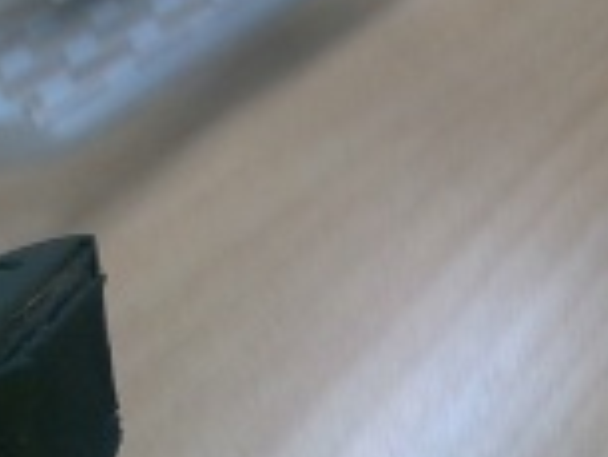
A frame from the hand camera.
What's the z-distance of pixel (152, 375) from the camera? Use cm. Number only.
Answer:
18.6
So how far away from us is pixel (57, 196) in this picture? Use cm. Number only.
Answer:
22.2
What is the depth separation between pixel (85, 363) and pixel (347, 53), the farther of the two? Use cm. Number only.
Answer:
16.2
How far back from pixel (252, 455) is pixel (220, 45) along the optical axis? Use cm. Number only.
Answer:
8.6
